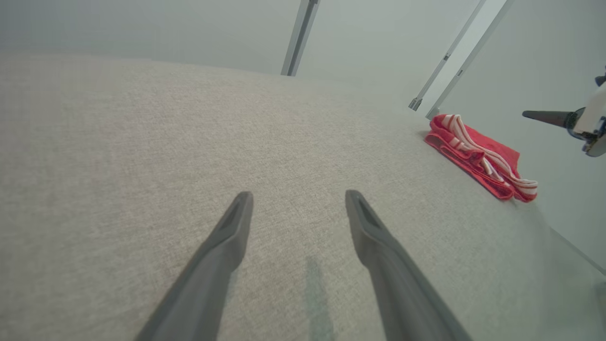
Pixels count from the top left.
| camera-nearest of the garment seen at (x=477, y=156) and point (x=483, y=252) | point (x=483, y=252) |
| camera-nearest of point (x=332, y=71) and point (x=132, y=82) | point (x=132, y=82) |
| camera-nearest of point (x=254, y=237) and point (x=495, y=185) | point (x=254, y=237) |
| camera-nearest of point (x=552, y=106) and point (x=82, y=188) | point (x=82, y=188) |
